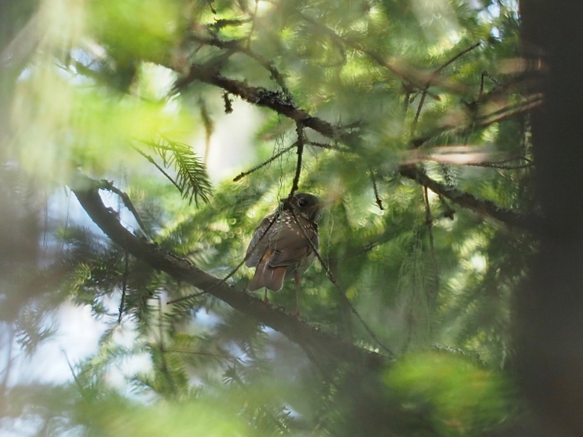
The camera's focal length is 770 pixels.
Query: 6 cm of clearance, enough for the bird? (Y/N)
Result: N
Query: What's the depth to the bird? A rough figure will do.
Result: 119 cm
Query: What size is the thin twig seen at (431,243) along its longest edge? A rough figure will do.
Result: 16 cm
Query: Can the hand, opened 10 cm, get around the pine sprig seen at (184,169)? (Y/N)
Result: Y
Query: Any idea how far the pine sprig seen at (184,169) is from the diagonal branch seen at (346,137)? A rough figure will do.
Result: 23 cm
